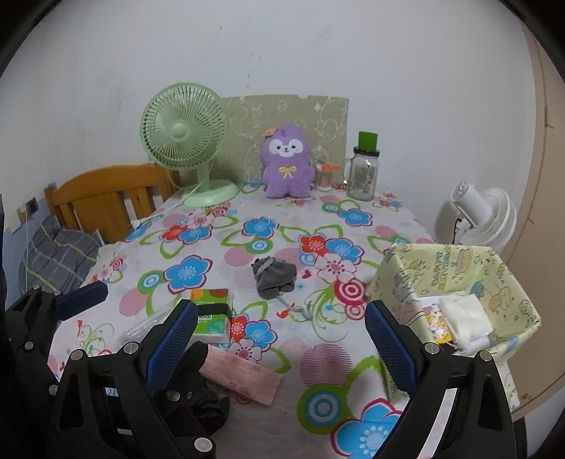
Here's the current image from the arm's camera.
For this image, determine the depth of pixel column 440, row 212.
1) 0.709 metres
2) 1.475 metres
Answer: 1
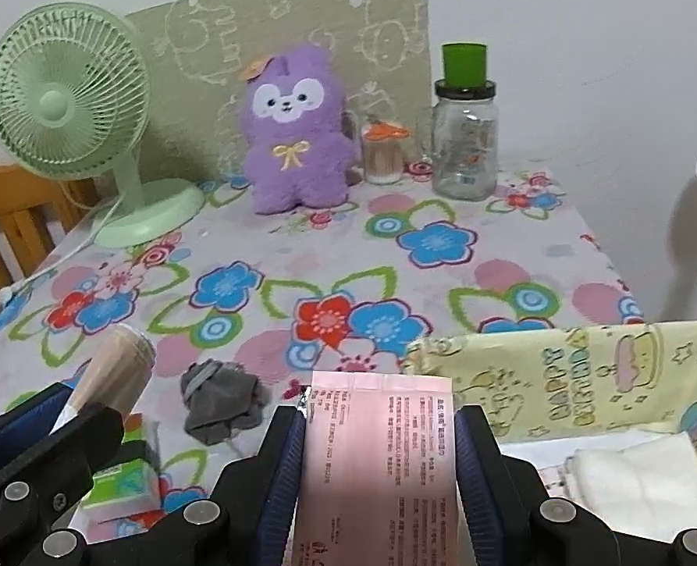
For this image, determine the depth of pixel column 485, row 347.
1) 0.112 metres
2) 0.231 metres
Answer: 2
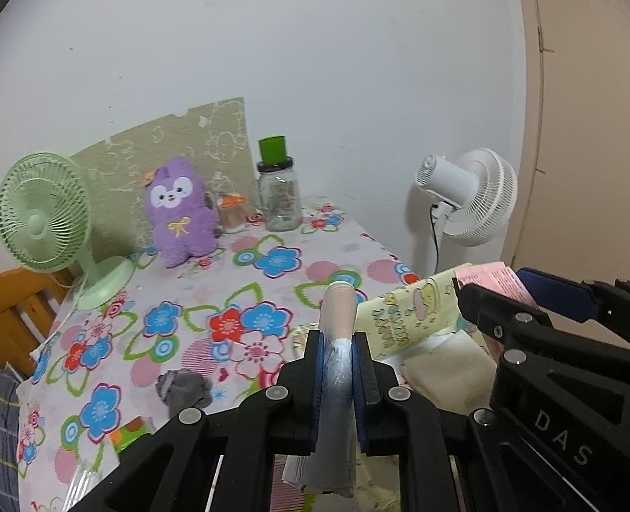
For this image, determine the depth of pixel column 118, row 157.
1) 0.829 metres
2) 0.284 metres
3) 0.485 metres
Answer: 3
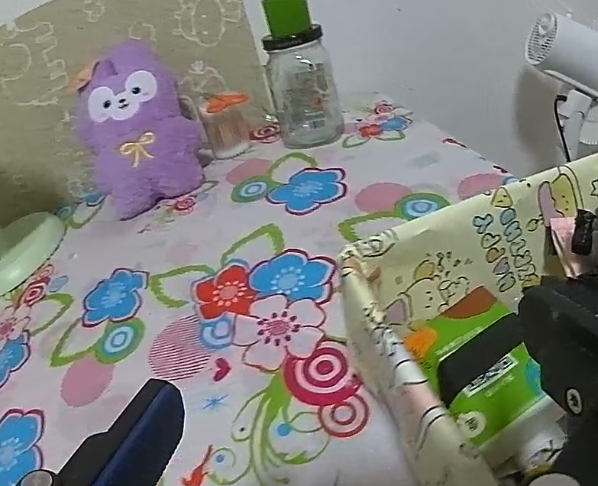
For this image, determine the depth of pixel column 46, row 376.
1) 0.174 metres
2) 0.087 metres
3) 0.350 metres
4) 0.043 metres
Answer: 3
